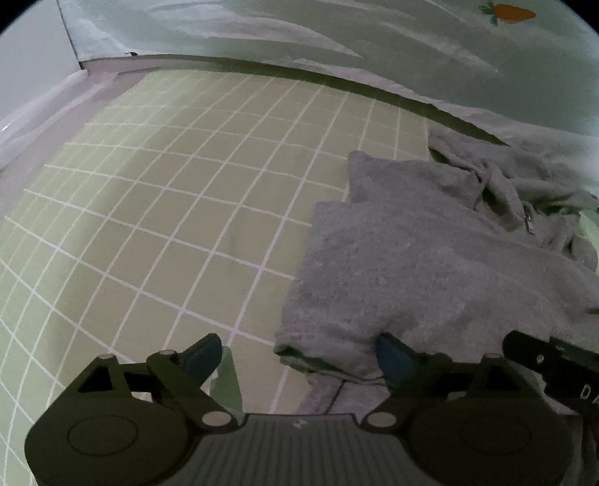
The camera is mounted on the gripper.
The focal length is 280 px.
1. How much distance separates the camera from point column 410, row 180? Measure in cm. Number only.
23.3
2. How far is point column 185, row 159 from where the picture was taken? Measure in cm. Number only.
23.7
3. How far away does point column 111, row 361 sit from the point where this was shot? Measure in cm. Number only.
8.0
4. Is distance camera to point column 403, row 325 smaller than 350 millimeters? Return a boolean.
true
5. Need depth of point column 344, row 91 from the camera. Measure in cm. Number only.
33.2
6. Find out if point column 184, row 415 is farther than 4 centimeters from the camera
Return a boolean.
true
